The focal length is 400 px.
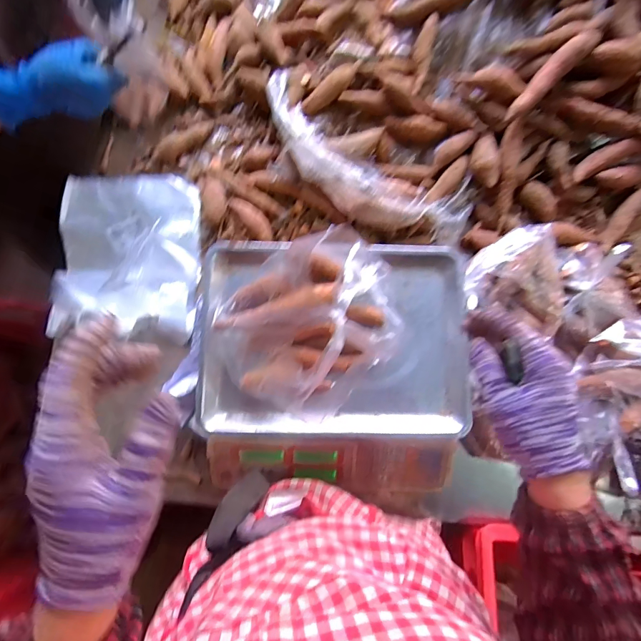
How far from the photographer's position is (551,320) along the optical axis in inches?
21.70

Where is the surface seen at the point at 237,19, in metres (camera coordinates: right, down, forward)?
(-0.138, -0.504, 0.673)

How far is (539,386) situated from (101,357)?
11.95 inches

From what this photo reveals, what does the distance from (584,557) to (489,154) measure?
0.54 meters

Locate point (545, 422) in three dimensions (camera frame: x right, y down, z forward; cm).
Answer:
(16.5, 7.5, 29.4)

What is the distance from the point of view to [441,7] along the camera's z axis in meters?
0.63

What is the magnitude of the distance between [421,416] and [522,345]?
0.712 feet

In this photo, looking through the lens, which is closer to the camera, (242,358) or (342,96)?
(242,358)

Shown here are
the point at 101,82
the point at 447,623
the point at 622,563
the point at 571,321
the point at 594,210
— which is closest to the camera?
the point at 447,623

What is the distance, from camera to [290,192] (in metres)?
0.63

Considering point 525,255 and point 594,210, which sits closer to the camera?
point 525,255

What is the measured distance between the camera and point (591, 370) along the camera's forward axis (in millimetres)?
527

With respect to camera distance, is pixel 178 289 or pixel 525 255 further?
pixel 178 289

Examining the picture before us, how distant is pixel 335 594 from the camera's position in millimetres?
297

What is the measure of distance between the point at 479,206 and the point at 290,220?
11.87 inches

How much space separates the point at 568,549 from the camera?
0.29m

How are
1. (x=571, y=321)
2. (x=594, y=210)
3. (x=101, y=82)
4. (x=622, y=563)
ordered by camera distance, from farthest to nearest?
(x=594, y=210)
(x=571, y=321)
(x=101, y=82)
(x=622, y=563)

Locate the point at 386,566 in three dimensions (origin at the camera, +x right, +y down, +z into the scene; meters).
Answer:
(0.058, 0.217, 0.355)

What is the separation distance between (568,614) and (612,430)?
30.5 cm

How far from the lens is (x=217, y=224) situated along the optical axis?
0.63 m

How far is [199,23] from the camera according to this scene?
69.2 centimetres

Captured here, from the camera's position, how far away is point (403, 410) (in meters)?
0.51

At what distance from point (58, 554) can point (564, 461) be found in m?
0.32
